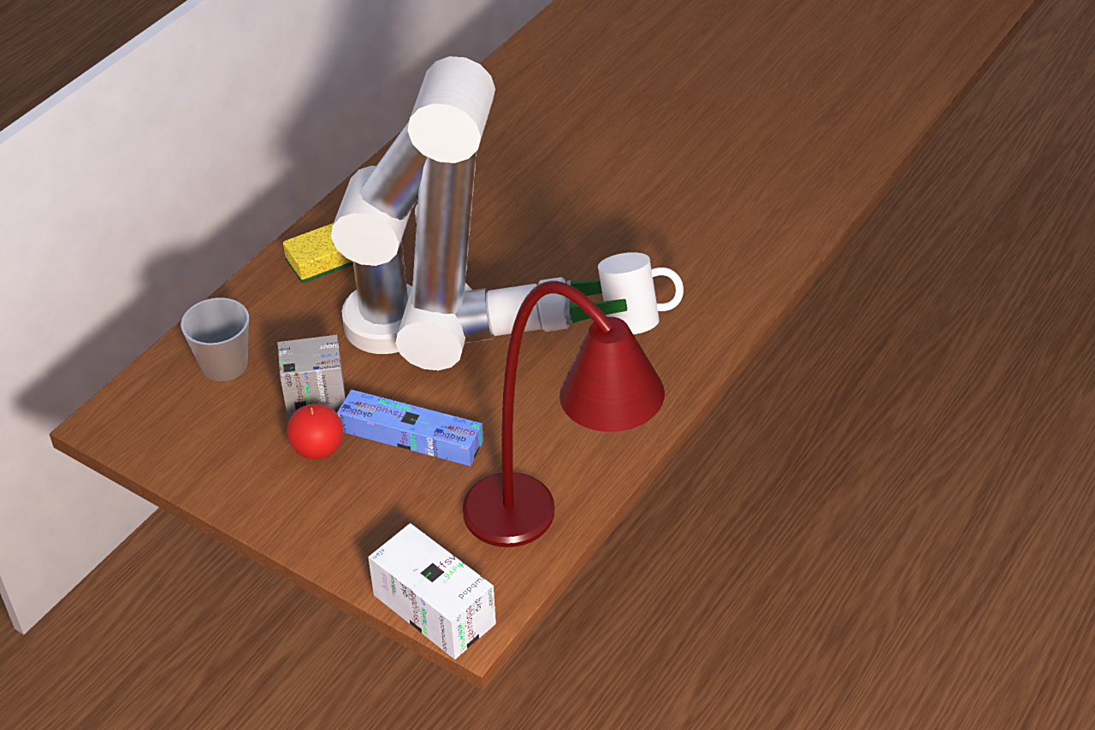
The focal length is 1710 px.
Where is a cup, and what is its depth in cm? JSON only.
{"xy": [218, 337], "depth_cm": 224.2}
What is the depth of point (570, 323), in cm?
212.9
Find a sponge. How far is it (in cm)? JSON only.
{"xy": [314, 255], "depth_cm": 233.4}
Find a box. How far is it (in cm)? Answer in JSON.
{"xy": [311, 373], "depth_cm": 211.2}
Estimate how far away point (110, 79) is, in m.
2.34
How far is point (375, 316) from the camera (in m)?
2.23
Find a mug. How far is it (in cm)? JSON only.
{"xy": [636, 289], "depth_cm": 213.3}
